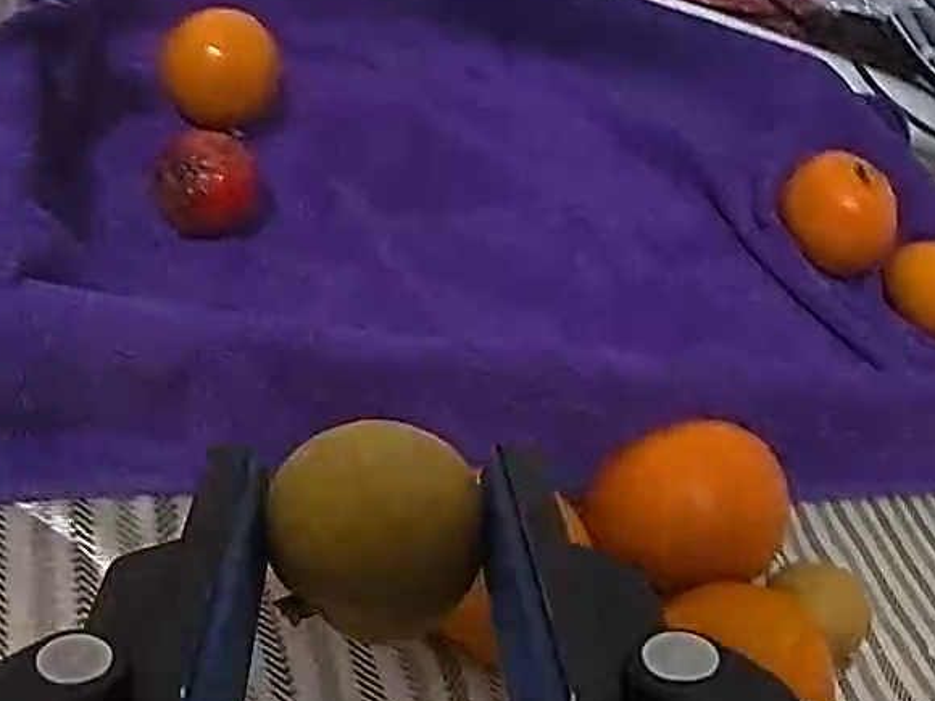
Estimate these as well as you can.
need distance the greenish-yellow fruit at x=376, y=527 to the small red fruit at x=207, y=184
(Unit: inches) 5.0 inches.
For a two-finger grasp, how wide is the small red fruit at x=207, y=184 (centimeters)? 2.4 centimeters.
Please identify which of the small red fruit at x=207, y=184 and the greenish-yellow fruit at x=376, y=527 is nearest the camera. The greenish-yellow fruit.
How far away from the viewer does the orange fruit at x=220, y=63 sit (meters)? 0.251 meters.
